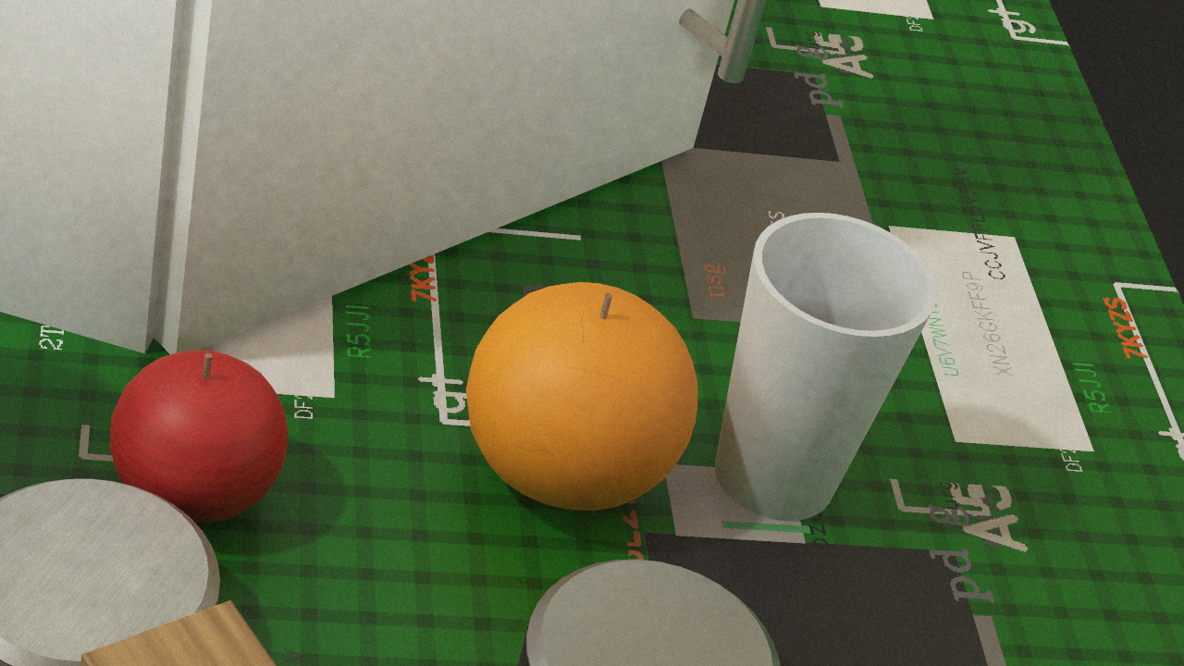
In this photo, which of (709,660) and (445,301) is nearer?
(709,660)

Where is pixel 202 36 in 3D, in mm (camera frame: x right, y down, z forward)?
(-129, -98, 749)

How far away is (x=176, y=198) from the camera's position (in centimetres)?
79.9

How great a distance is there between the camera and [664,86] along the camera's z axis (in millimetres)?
958

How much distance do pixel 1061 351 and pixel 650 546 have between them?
230 mm

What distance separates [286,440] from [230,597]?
2.22 inches

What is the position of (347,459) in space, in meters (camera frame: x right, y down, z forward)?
(-0.089, 0.046, 0.824)

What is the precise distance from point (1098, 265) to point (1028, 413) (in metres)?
0.116

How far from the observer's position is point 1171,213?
2.174 metres

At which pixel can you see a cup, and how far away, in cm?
[813,364], 78.3 cm

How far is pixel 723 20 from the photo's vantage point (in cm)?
95.8

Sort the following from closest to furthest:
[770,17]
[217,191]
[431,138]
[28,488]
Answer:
[28,488] → [217,191] → [431,138] → [770,17]

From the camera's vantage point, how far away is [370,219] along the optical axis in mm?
871

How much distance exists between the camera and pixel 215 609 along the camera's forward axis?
0.662 m

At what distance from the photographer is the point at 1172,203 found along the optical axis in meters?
2.188

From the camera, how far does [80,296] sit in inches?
32.79

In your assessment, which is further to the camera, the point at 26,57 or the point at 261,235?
the point at 261,235

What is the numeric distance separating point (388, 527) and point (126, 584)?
0.116 meters
